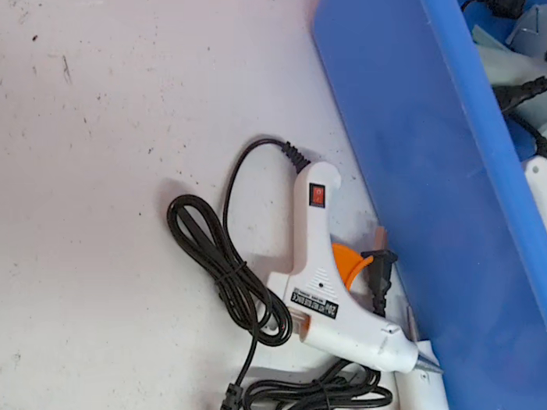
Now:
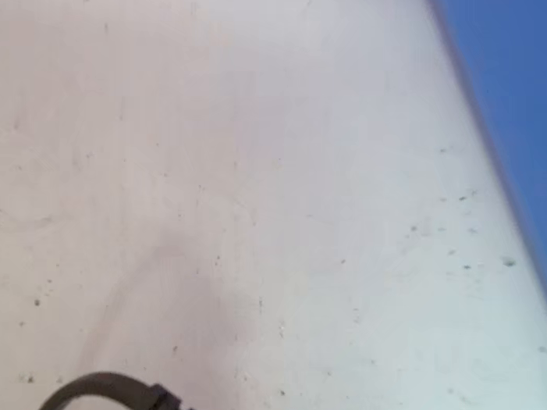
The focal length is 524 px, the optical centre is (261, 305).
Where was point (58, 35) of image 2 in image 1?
[198, 59]
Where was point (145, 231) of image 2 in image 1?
[225, 132]
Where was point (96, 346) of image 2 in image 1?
[205, 166]
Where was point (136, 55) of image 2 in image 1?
[225, 73]
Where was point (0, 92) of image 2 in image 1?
[177, 72]
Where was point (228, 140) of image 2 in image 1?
[255, 109]
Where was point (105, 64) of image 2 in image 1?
[214, 73]
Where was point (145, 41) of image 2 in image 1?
[228, 69]
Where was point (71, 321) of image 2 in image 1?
[196, 155]
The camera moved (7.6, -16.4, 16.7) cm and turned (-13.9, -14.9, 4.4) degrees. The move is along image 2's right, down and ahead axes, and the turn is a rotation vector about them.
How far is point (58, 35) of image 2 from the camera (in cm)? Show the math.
Match in image 1: (198, 59)
Lens distortion: small, but non-square pixels can throw off triangulation
Estimated depth ≈ 12.5 cm
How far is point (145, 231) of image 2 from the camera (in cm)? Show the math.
Match in image 1: (225, 132)
Lens distortion: small, but non-square pixels can throw off triangulation
Estimated depth ≈ 12.7 cm
